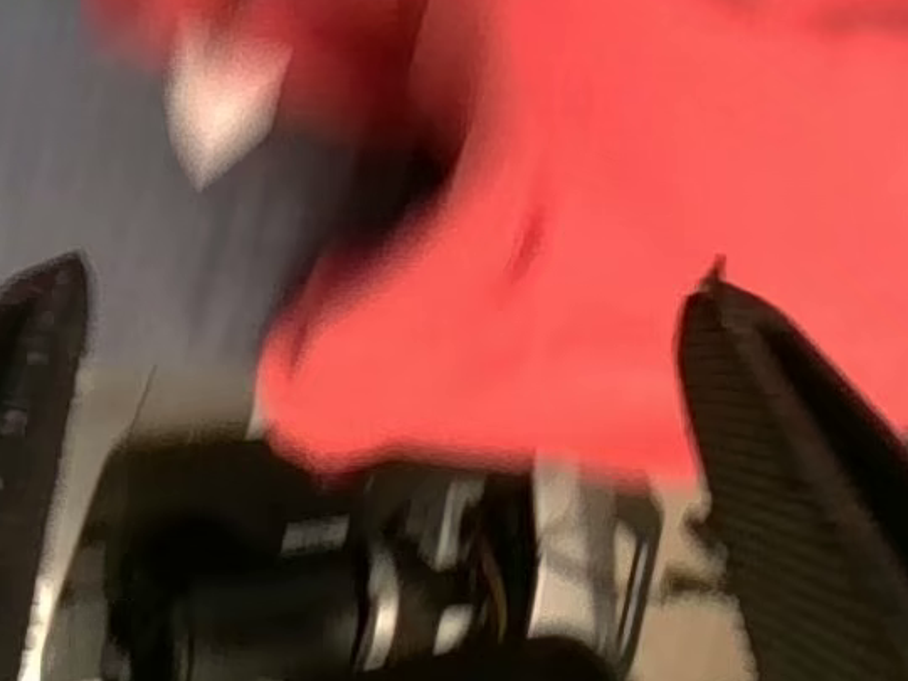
Someone sees this photo directly on a screen. Which half, right or left, should they look at to find the small white tag near column 224, row 69?
left
Tapping the small white tag near column 224, row 69 on its left edge sends it which way, away from the centre or toward the centre of the image?
toward the centre
If you stood beside the camera facing the same way as the lens, which side is the garment near column 853, row 7 on, right or left?
right
